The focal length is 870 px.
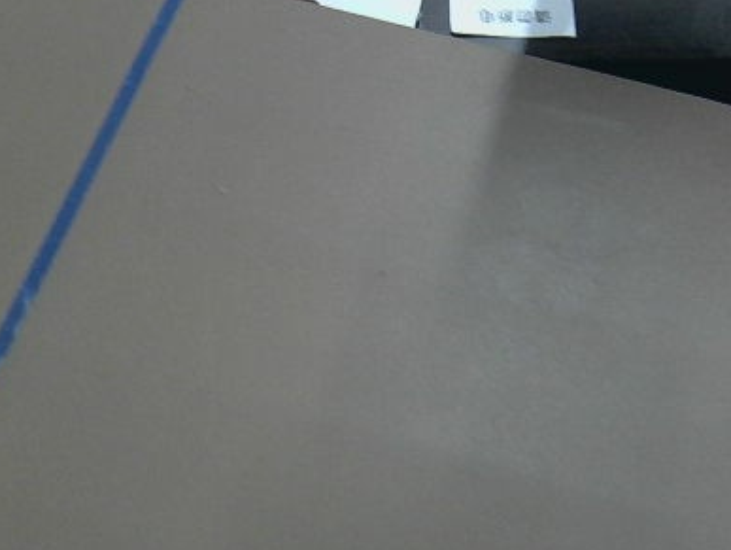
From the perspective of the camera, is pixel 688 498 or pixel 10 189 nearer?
pixel 688 498

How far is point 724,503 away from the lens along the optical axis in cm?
40.5

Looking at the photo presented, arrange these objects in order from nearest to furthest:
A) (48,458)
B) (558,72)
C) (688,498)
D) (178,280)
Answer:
(688,498) → (48,458) → (178,280) → (558,72)

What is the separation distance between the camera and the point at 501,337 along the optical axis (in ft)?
1.467

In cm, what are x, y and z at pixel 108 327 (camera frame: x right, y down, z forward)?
(-13.2, 2.8, 46.3)

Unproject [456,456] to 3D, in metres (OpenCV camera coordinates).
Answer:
(0.044, 0.089, 0.423)

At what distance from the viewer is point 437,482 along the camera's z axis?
0.418 metres

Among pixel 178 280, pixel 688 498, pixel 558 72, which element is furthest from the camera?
pixel 558 72

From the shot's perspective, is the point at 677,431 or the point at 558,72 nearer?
the point at 677,431

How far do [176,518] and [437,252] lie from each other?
7.43 inches

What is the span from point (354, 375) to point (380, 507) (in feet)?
0.224

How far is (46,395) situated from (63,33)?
226 millimetres

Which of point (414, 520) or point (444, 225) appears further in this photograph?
point (444, 225)

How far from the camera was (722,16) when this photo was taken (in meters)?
0.565

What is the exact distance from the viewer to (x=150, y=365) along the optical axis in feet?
1.485

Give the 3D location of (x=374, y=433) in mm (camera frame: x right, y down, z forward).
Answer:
(5, 79, 430)

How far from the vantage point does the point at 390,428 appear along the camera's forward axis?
0.431 m

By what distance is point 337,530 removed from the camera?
41.2cm

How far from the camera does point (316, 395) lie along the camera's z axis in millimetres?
440

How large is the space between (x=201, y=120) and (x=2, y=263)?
13.2 centimetres

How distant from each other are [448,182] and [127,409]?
0.208 metres

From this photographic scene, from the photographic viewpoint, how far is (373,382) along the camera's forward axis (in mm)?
441
